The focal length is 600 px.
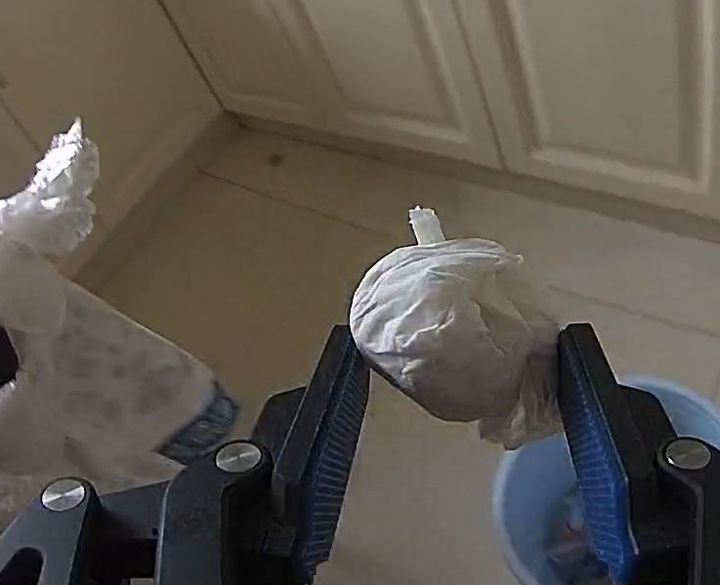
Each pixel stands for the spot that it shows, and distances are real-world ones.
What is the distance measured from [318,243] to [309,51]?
0.37 metres

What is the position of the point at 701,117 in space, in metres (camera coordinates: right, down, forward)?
(0.439, -0.215, 0.663)

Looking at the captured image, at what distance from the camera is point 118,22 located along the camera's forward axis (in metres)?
1.16

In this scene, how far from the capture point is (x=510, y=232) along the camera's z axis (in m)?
1.03

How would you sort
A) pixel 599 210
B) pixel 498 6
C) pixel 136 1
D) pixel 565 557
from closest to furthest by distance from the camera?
pixel 565 557
pixel 498 6
pixel 599 210
pixel 136 1

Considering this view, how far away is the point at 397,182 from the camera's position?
1.20 m

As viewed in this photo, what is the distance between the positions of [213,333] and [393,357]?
3.553ft

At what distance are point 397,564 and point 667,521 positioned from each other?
0.80 m

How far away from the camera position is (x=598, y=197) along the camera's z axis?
37.34 inches

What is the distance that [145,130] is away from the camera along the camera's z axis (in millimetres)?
1323

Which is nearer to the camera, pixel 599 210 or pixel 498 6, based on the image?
pixel 498 6

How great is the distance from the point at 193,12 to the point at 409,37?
57.5cm

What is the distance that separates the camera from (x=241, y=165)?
1410mm

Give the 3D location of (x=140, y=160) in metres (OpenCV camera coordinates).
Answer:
(-0.529, -0.291, 1.344)

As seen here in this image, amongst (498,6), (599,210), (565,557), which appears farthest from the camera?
(599,210)

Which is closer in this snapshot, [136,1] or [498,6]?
[498,6]

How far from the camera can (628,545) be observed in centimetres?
6.7

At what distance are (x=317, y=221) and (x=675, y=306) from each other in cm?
70.4

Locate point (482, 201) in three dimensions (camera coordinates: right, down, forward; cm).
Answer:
(22.4, -16.6, 108.5)

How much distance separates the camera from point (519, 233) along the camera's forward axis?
1016 mm

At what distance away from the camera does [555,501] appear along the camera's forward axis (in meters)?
0.66

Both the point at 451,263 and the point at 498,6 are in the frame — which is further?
the point at 498,6

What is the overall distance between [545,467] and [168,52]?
1.19 meters
